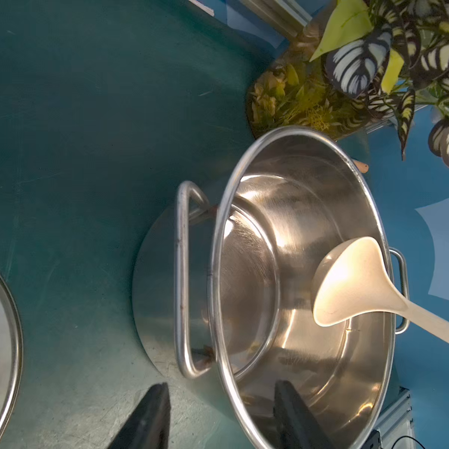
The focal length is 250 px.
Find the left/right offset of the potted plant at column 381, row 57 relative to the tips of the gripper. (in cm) right 13.9
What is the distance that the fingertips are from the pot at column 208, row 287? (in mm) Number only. 54
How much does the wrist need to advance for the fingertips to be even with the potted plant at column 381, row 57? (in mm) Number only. 203
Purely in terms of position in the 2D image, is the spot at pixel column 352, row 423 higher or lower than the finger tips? lower
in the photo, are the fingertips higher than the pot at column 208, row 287 no
